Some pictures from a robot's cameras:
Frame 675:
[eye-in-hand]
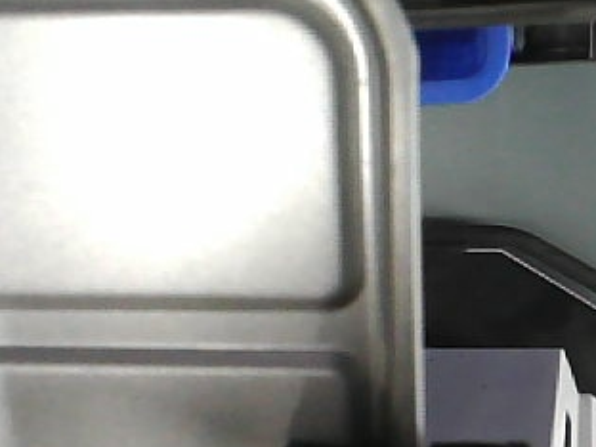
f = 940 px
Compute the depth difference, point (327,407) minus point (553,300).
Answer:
-67.7 cm.
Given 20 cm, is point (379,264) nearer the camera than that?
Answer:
Yes.
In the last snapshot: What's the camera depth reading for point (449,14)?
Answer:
21.0 cm.
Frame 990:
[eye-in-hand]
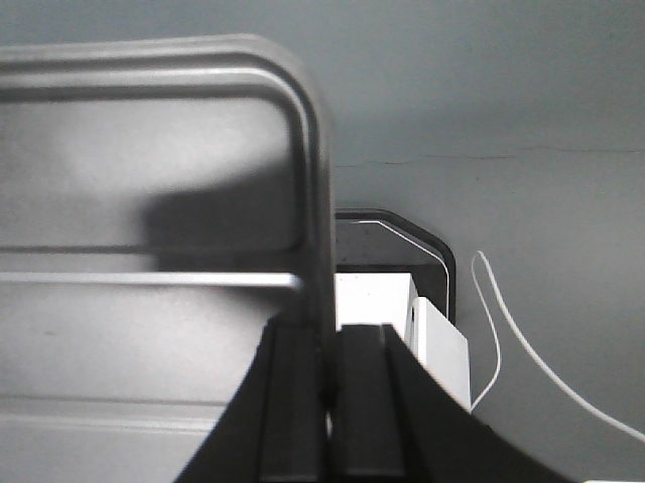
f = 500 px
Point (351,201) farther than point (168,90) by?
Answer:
113.1 cm.
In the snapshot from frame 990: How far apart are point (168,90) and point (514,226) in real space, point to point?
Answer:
89.0 cm.
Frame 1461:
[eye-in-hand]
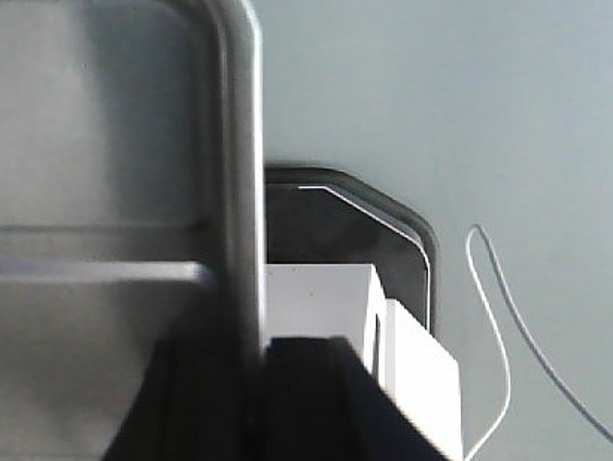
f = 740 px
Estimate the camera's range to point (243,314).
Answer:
11.6 cm.
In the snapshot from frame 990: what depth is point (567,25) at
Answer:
91.4 cm.
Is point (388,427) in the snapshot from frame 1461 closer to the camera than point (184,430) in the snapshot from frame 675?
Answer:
Yes.
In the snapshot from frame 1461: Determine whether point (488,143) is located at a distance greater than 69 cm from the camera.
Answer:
Yes.
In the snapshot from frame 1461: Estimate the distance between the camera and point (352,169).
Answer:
101.0 cm.
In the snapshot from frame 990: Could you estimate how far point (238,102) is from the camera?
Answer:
12.4 cm.
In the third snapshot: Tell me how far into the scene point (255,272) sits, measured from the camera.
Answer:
11.7 cm.
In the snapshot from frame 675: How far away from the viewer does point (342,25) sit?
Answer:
11.5 cm.
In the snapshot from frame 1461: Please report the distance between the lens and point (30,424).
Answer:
12.3 cm.
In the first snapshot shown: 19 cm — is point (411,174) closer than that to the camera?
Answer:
Yes.
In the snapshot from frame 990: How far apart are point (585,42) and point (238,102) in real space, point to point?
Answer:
98.2 cm.
